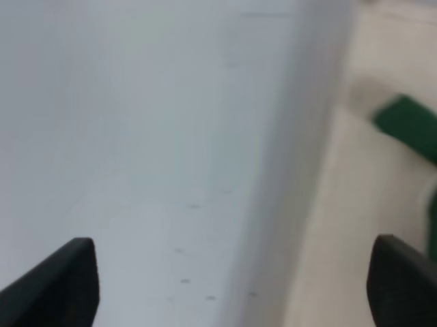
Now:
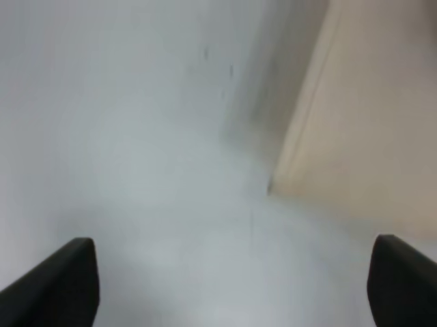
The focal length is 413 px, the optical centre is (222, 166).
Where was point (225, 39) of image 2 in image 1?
[207, 276]
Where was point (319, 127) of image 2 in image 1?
out of view
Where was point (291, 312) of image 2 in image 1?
out of view
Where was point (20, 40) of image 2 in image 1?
[8, 275]
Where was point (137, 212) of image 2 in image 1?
out of view
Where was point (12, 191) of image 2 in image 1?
out of view
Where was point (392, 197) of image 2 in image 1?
out of view
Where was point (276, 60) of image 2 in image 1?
[257, 296]
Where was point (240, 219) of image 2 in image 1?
out of view
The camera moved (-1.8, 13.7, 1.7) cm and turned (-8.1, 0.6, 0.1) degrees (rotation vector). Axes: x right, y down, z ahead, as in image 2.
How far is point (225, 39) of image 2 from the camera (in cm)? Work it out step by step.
Same point in image 1: (207, 276)
Lens distortion: small
Without the rotation = (207, 276) rotated by (8.1, -0.6, -0.1) degrees = (203, 215)
Parallax in y = 215 - 39 = 176 px
Pixels from centre = 215 - 166 = 49 px
Depth = (focal length * move down - pixels from centre * move ahead) / parallax = (413 * 13.7 - 49 * 1.7) / 176 = (5658.1 - 83.3) / 176 = 5574.8 / 176 = 31.7 cm
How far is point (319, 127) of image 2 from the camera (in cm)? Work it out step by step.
Same point in image 1: out of view, so can't triangulate
Depth ≈ 33.2 cm
